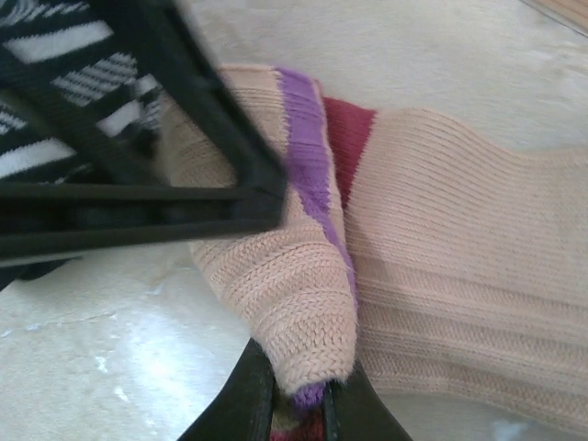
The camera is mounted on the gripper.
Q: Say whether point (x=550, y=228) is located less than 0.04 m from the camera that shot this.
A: no
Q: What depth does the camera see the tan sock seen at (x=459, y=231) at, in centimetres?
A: 11.0 cm
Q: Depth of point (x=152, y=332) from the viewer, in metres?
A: 0.121 m
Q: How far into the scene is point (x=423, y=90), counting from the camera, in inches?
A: 5.3 in
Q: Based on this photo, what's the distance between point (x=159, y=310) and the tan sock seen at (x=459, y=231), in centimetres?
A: 10.1 cm
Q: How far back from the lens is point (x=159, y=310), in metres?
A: 0.123 m
